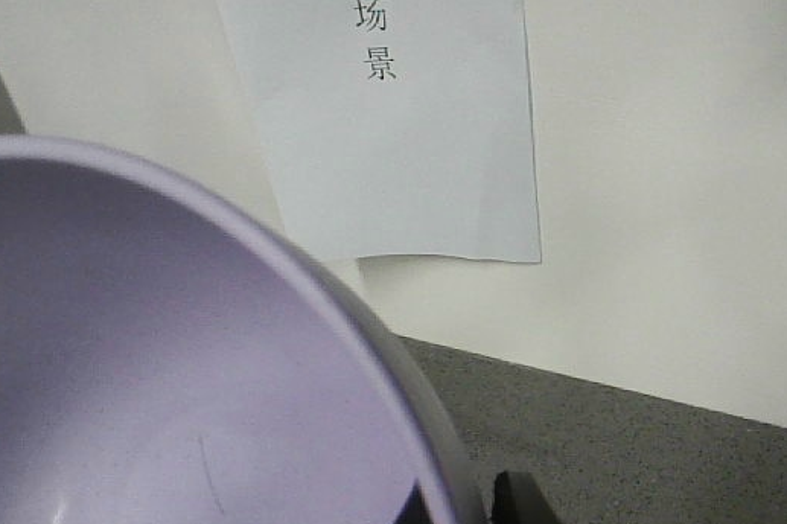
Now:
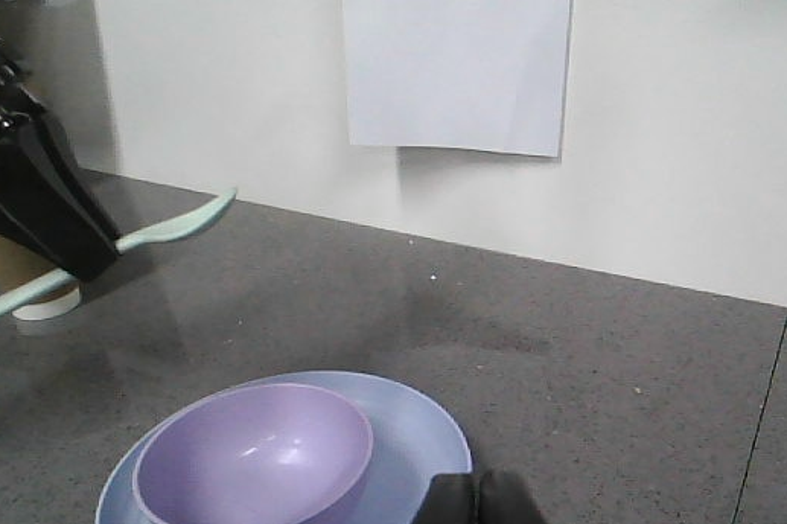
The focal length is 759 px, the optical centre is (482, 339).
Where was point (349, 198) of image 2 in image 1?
hidden
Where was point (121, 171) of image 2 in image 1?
hidden
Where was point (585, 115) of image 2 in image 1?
[565, 220]
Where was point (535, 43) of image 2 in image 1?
[490, 141]
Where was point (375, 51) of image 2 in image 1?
[295, 162]
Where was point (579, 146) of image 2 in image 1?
[562, 254]
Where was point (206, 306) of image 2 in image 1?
hidden
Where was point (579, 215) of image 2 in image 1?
[573, 326]
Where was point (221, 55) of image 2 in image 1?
[139, 140]
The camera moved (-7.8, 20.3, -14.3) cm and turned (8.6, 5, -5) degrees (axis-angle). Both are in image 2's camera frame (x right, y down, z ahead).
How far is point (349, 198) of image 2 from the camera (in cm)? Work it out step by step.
Match in image 1: hidden, so can't triangulate
Depth ≈ 85.1 cm
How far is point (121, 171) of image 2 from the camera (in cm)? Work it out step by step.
Match in image 1: hidden, so can't triangulate
Depth ≈ 99.7 cm
